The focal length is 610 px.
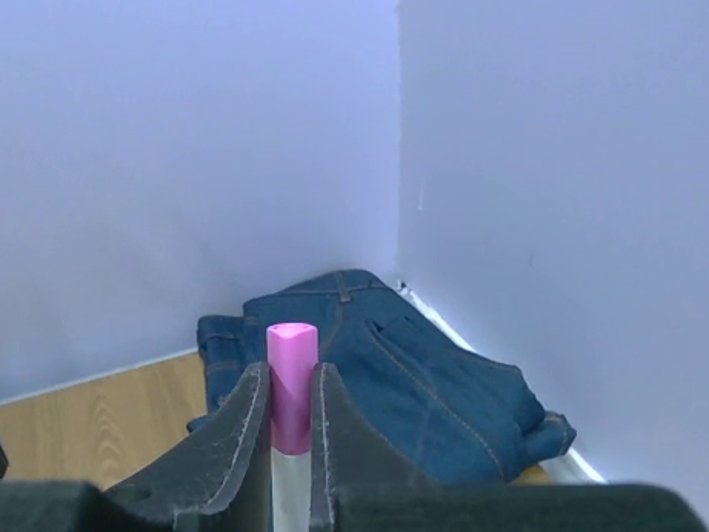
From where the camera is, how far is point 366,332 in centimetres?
52.1

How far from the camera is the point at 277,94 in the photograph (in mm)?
571

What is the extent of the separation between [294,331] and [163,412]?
434 mm

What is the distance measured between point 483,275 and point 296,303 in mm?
192

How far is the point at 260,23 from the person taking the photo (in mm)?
536

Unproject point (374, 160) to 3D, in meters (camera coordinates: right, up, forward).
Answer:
(0.020, 0.110, 0.647)

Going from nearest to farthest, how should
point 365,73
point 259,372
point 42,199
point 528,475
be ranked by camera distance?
point 259,372 → point 528,475 → point 42,199 → point 365,73

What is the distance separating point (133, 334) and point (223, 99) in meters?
0.260

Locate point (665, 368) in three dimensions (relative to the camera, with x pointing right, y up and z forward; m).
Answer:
(0.195, -0.064, 0.386)

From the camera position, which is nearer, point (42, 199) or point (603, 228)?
point (603, 228)

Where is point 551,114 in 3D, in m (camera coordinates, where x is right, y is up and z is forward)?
(0.136, 0.105, 0.434)

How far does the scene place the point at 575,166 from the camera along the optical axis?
0.423 m

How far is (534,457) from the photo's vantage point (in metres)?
0.446

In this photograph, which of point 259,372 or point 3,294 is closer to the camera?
point 259,372

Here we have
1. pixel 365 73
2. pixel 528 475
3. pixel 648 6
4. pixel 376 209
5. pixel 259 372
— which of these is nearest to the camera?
pixel 259 372

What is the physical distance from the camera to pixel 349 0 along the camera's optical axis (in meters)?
0.559

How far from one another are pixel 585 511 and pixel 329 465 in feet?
0.181

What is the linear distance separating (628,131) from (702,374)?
0.150 metres

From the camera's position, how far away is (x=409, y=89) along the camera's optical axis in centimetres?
60.5

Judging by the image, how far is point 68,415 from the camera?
526mm

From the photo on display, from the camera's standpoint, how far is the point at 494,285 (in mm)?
544

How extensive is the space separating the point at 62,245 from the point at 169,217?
10.2 centimetres

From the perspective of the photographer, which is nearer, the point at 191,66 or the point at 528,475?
the point at 528,475
